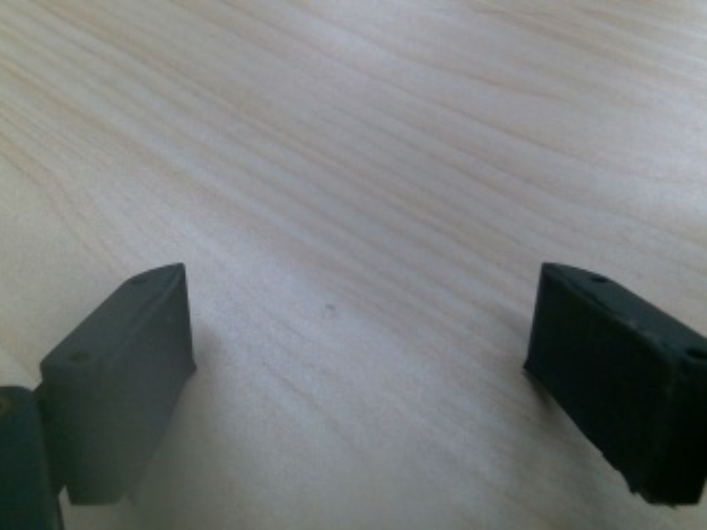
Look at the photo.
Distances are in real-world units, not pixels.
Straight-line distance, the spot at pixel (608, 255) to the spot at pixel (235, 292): 9.1 centimetres.
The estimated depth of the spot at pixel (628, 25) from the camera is 16.8 centimetres.
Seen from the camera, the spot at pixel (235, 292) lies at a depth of 11.0 centimetres.
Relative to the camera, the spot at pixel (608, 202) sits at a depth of 12.9 centimetres.
